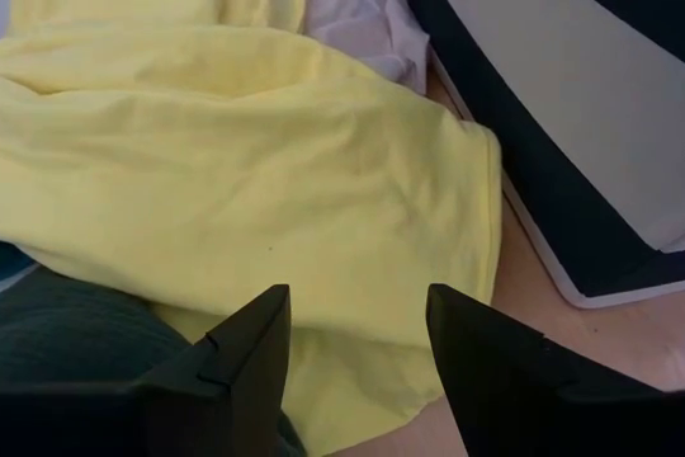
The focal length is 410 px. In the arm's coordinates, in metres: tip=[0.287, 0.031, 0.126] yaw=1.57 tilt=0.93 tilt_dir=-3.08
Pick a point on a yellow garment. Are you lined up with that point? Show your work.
Yellow garment: at (227, 165)
Going straight down, the gripper lands at: (360, 395)
Error right in the picture ≈ -0.065 m
Error up in the picture ≈ 0.104 m
Picture right, in the arm's axes = (cos(yaw), sin(yaw)) = (cos(1.57), sin(1.57)) = (0.001, 1.000)
Picture up, in the arm's axes = (-sin(yaw), cos(yaw)) = (-1.000, 0.001)
Move = error right × picture right + error up × picture up = -0.065 × (0.001, 1.000) + 0.104 × (-1.000, 0.001) = (-0.104, -0.065) m
Goal = tip + move = (0.287, 0.031) + (-0.104, -0.065) = (0.183, -0.034) m
Distance to move = √((-0.104)² + (-0.065)²) = 0.123 m
Lined up (within 0.02 m)? 0.123 ≥ 0.02, so no
